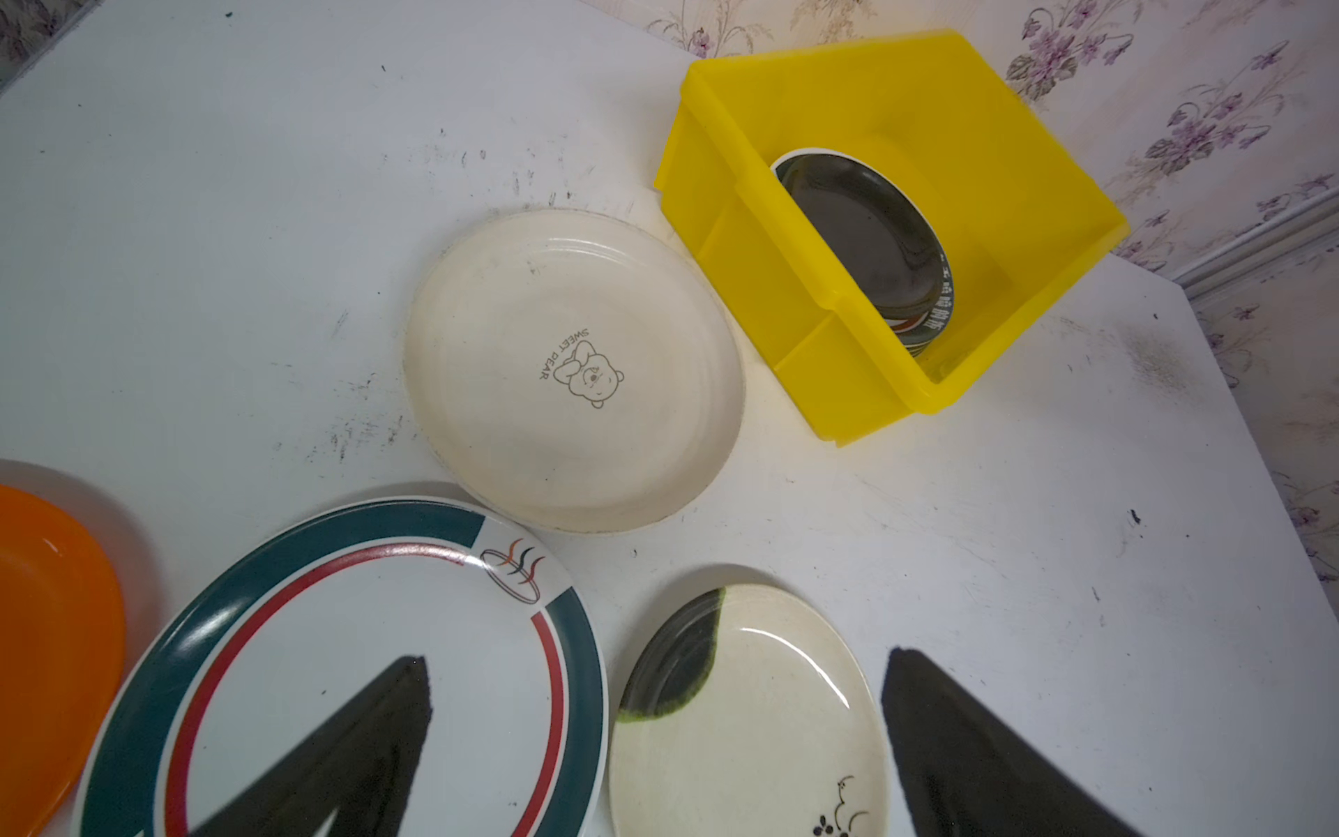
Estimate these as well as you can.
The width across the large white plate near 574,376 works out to 20 centimeters.
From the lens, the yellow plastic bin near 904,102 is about 49 centimeters away.
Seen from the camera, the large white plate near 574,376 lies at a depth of 29 centimeters.
